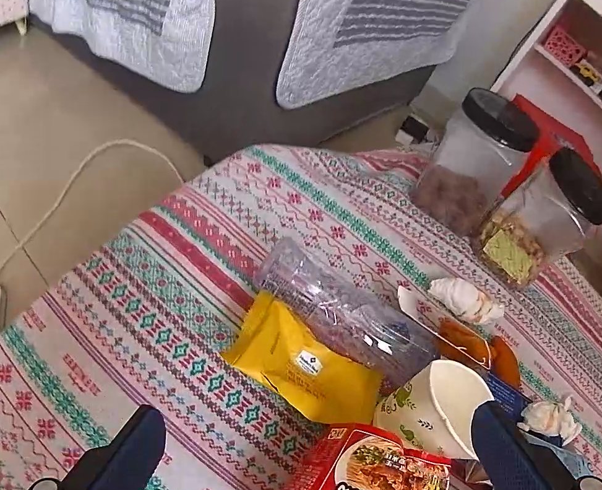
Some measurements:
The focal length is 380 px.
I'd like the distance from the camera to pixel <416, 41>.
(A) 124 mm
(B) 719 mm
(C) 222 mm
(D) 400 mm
B
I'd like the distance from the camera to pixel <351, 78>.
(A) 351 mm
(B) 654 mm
B
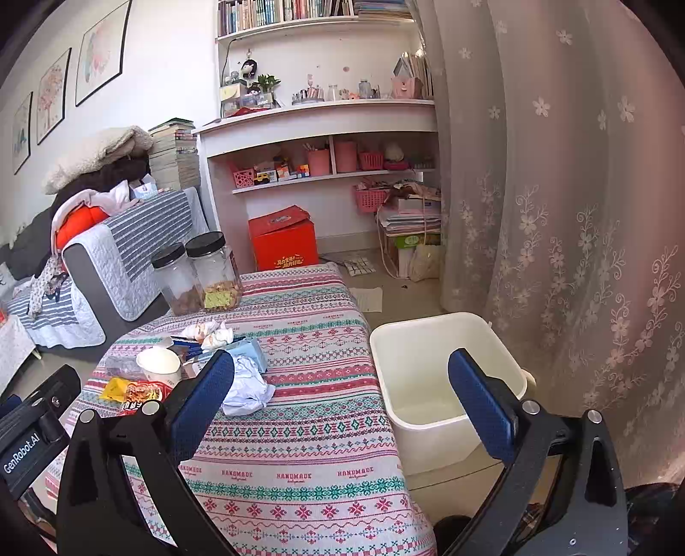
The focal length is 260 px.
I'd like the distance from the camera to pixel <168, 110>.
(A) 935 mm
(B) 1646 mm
A
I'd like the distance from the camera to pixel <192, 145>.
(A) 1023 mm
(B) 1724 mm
A
